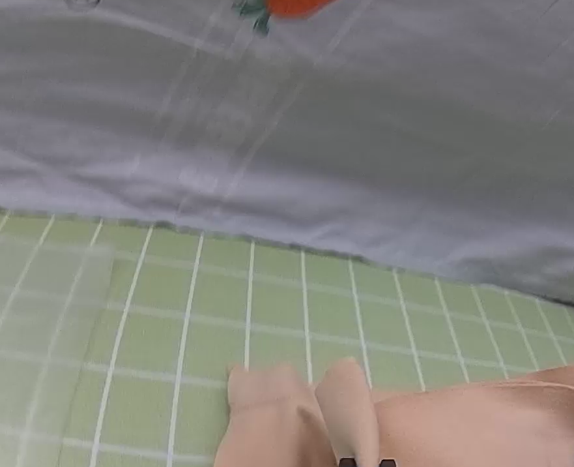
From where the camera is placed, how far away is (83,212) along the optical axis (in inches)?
13.42

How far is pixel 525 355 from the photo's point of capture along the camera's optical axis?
339 millimetres

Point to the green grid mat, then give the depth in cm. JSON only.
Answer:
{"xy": [144, 402], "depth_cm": 23.1}

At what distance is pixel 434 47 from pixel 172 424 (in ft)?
0.909

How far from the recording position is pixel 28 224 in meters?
0.318

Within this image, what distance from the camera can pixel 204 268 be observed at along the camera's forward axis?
32.4 centimetres

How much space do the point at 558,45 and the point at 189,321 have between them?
303 mm

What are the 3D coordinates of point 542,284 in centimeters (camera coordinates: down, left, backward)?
(3.9, -23.3, -40.0)

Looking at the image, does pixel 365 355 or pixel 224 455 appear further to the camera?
pixel 365 355

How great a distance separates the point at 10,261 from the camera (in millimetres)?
286

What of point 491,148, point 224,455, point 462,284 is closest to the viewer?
point 224,455

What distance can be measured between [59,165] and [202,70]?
13.0 cm

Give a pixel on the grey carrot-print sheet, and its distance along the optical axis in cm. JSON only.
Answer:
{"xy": [370, 142], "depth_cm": 34.7}

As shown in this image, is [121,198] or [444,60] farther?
[121,198]

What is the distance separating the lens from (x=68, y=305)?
0.269m

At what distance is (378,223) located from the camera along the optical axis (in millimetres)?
385

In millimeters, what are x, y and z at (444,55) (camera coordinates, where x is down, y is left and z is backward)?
(-125, -98, -301)

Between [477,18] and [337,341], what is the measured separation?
0.767ft

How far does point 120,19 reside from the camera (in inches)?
11.56
